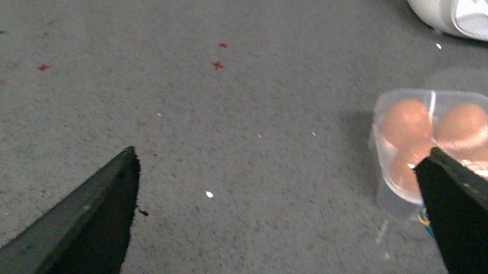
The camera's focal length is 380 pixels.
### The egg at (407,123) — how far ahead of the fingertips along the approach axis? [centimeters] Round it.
17

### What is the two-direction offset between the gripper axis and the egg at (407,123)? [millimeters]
right 124 and down 115

